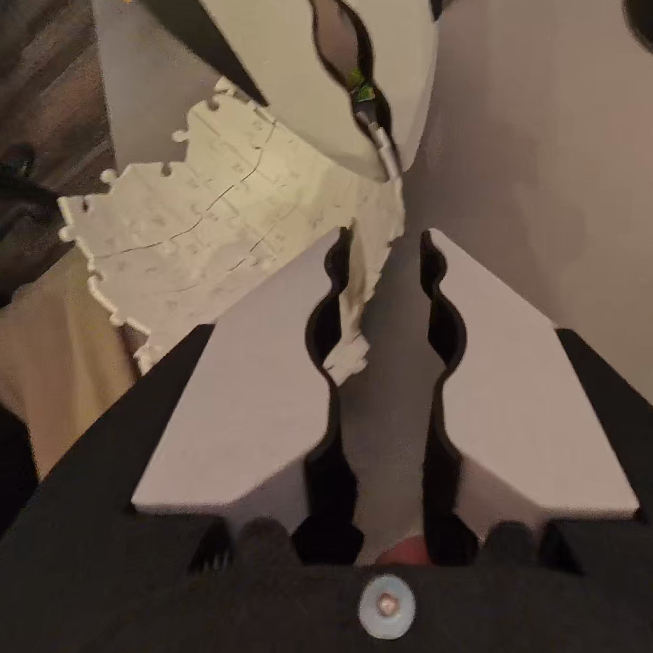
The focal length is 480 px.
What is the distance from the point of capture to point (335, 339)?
0.110 metres

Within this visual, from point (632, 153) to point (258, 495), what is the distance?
187 millimetres

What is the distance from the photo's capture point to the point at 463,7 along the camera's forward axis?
0.219 meters

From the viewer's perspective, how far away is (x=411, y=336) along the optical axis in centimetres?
21.1

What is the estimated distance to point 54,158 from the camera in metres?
1.853

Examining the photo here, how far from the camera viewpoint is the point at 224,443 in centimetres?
7.6

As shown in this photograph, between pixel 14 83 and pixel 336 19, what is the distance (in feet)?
8.172

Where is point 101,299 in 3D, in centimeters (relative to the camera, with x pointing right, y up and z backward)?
(-8.8, 1.3, -20.4)

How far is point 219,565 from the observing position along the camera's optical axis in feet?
0.226

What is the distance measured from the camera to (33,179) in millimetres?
1930

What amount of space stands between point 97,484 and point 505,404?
0.061 metres

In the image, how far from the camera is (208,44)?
13.5cm

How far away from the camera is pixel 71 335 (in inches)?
14.46

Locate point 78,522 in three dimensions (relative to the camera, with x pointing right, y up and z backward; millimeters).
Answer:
(-31, -24, -68)

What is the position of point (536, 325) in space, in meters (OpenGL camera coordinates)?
(0.042, 0.000, -0.091)
